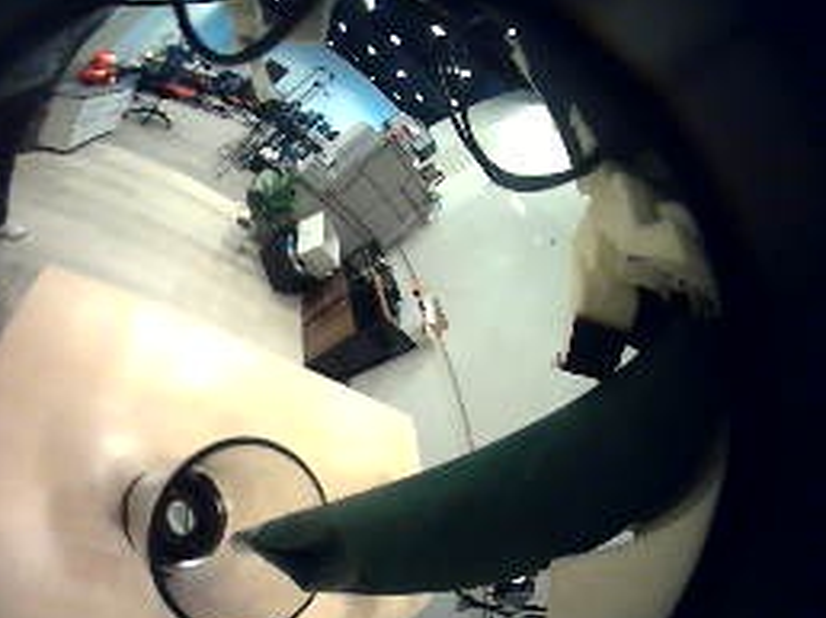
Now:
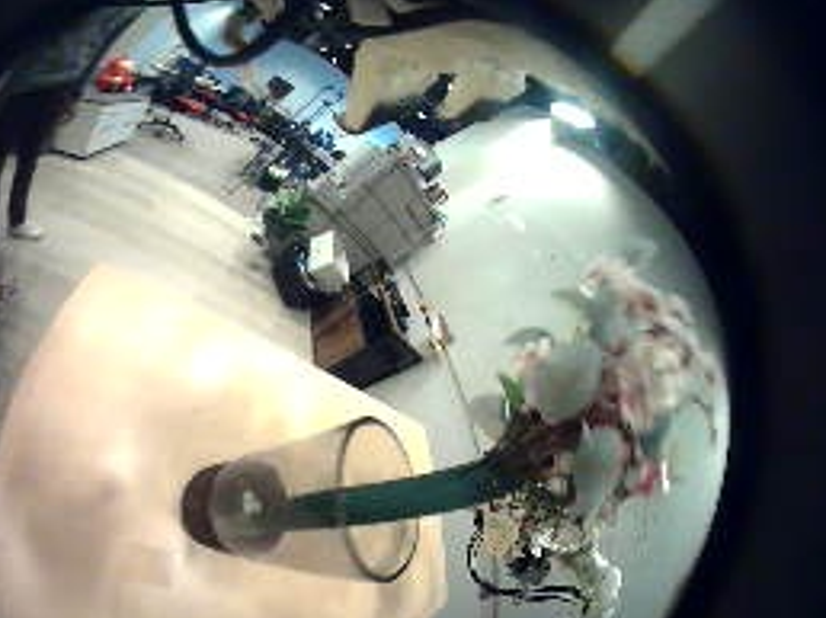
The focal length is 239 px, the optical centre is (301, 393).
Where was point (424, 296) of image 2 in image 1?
[418, 279]
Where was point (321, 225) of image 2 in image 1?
[311, 207]
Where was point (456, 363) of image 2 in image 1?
[450, 349]
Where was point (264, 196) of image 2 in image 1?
[254, 179]
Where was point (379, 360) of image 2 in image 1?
[371, 346]
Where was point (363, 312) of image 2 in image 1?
[353, 297]
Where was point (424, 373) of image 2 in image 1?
[417, 359]
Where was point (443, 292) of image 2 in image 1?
[439, 276]
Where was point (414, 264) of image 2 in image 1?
[409, 245]
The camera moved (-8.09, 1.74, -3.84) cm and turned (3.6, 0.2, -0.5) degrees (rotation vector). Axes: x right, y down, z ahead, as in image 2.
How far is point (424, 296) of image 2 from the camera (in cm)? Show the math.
Match in image 1: (418, 279)
Lens distortion: too large to triangulate
Depth ~ 172.4 cm
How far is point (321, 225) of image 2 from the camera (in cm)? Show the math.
Match in image 1: (311, 207)
Lens distortion: too large to triangulate
Depth ~ 168.0 cm
